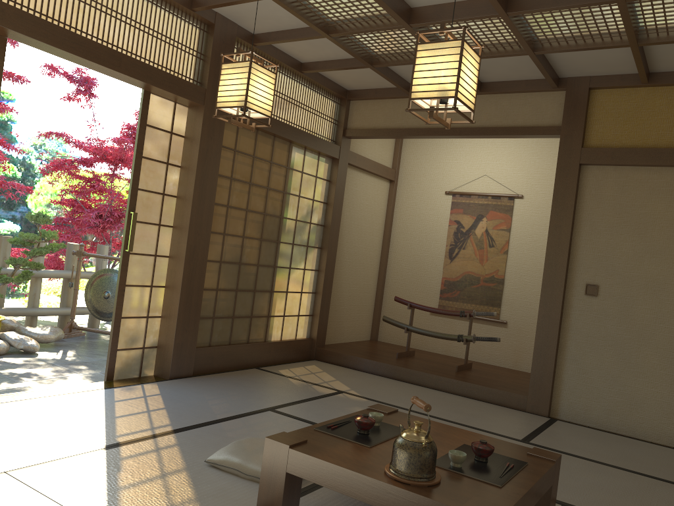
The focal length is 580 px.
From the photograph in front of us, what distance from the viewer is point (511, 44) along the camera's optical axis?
4.54 m

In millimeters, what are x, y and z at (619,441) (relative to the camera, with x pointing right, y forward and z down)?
(2200, 4554, 1466)

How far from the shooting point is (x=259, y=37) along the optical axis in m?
5.08

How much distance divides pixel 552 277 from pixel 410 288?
8.21 feet

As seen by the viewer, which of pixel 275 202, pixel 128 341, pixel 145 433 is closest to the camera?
pixel 145 433

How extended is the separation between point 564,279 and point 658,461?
1.60m

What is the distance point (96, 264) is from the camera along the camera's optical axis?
23.8ft

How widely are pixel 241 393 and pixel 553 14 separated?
3.53 m

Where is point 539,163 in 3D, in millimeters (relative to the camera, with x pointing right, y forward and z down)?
(2316, 6680, -1028)

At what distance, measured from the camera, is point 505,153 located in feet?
22.7

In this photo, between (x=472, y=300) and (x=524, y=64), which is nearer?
(x=524, y=64)

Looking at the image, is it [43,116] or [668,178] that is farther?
[43,116]

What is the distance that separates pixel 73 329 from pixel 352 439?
195 inches

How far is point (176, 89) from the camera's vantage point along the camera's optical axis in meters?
4.47

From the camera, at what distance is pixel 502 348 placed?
675cm

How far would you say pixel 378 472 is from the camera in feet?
7.37

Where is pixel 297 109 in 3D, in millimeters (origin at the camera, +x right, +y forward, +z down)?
(-395, 5885, -1450)

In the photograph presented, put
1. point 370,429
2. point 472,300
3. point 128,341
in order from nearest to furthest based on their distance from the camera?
point 370,429 → point 128,341 → point 472,300

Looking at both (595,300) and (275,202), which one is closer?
(595,300)

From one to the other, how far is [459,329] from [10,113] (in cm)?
792

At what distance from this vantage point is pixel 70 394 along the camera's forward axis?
392 centimetres

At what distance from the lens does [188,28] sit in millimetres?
4618

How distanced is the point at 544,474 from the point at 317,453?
0.97 m
